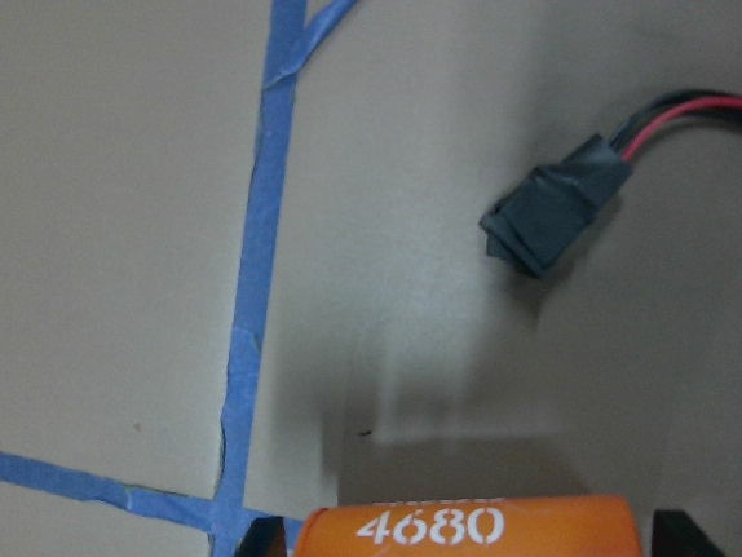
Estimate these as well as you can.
[request] Tell me the distance from the viewpoint to the black connector at 533,225. Use inches. No need to be exact. Leave out the unit.
[reply] 6
